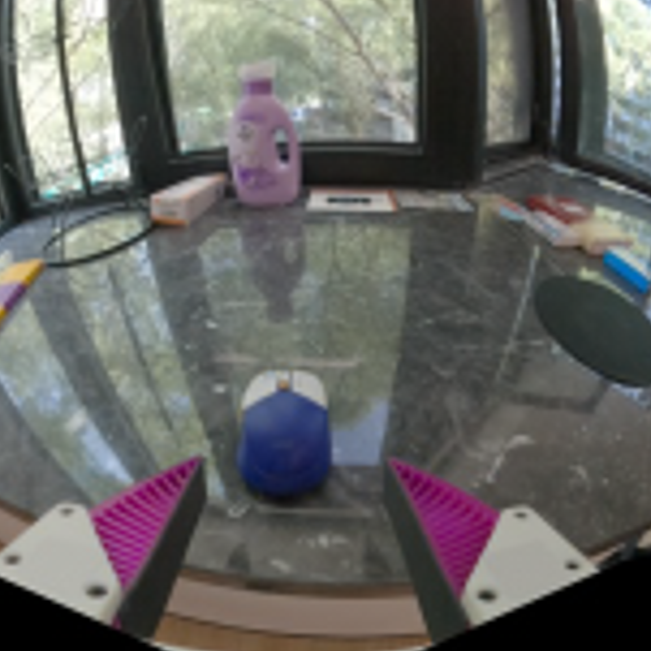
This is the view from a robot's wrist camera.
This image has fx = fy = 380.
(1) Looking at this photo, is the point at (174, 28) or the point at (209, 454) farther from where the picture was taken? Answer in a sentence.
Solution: The point at (174, 28), it's more distant.
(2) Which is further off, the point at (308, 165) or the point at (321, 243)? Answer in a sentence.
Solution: The more distant is the point at (308, 165).
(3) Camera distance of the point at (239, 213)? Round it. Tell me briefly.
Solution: 26 inches.
